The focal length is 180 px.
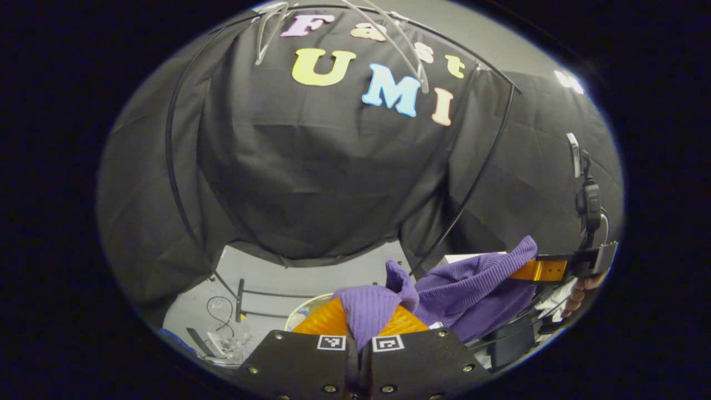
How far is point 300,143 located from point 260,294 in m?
1.003

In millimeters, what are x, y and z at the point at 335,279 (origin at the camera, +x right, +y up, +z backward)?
(-135, -573, -1057)

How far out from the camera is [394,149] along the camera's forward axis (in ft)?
3.234

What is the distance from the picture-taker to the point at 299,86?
2.278ft

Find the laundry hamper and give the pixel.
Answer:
(303,311)

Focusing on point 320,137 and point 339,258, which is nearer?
point 320,137

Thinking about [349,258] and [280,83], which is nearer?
[280,83]

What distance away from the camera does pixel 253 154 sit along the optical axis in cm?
78.5

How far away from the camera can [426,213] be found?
1335 millimetres

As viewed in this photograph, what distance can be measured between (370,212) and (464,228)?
66.6 centimetres

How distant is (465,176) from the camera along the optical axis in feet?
3.398

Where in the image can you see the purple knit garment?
(472,291)

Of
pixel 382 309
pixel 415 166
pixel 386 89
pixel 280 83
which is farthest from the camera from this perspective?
pixel 415 166

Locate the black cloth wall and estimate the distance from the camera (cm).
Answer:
(311, 166), 90.1 cm

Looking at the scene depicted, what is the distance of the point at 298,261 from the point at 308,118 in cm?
101.3

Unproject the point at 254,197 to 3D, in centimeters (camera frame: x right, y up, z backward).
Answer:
(-58.4, 3.0, -90.1)

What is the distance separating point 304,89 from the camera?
709 millimetres

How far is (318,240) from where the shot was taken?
3.751 feet

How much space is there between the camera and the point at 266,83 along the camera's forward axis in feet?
2.057

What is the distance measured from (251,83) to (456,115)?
1.350 metres
